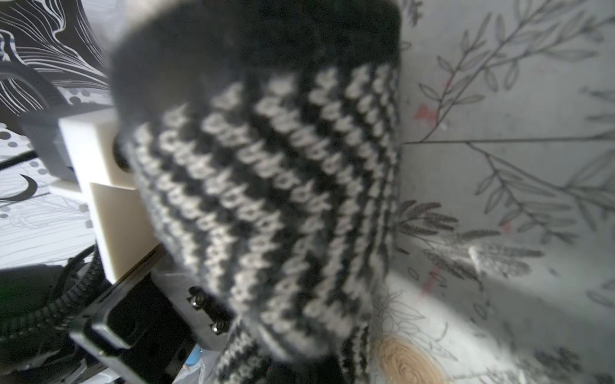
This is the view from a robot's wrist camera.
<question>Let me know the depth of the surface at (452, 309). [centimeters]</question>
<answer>8.7 cm</answer>
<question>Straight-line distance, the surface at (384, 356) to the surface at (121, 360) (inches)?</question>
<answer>5.2 in</answer>
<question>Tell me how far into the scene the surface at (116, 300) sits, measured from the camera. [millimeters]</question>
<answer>102 mm</answer>
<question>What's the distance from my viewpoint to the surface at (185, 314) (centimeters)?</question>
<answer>12.8 cm</answer>
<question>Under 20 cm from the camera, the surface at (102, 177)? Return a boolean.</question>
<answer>True</answer>
